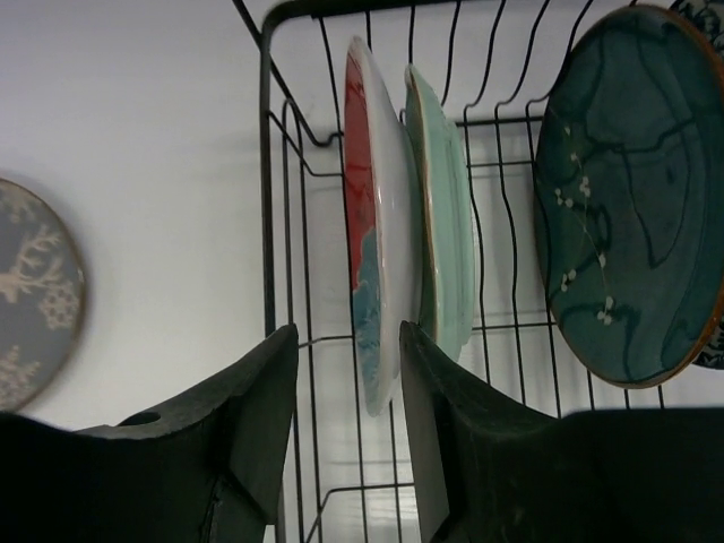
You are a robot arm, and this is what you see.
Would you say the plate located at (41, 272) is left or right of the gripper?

left

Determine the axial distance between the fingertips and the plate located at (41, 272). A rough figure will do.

0.16 meters

